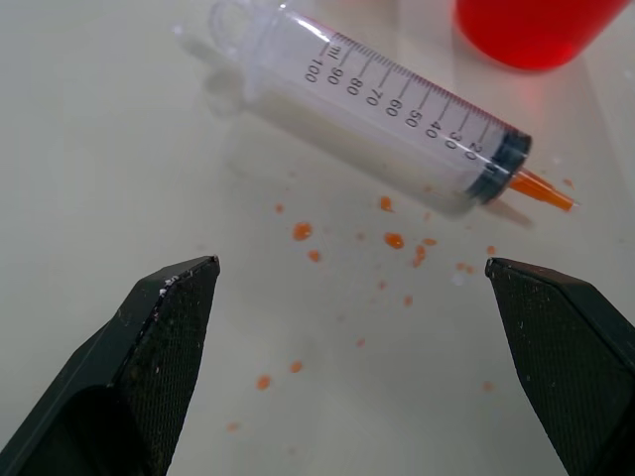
(1) Need to know the nearer one: the point at (581,440) or the point at (369,226).
A: the point at (369,226) B: the point at (581,440)
Solution: B
(2) is the point at (409,204) further away than 10cm from cam
A: No B: Yes
Solution: B
(3) Is the gap between the camera and the point at (420,188) smaller than 40cm?
A: Yes B: No
Solution: A
(4) Please estimate how far the point at (369,226) lies from the point at (279,93).
A: 7.7cm B: 11.1cm C: 15.9cm
Solution: A
(5) From the camera, how far is the point at (421,290)?
A: 127.6cm B: 32.2cm C: 16.1cm D: 64.0cm
Solution: C
(6) How far would I have to move to get from the point at (409,204) to the point at (420,188) in a straight line?
Solution: 1.1cm.
(7) Range to the point at (279,93)?
A: 18.5cm B: 9.8cm
Solution: A
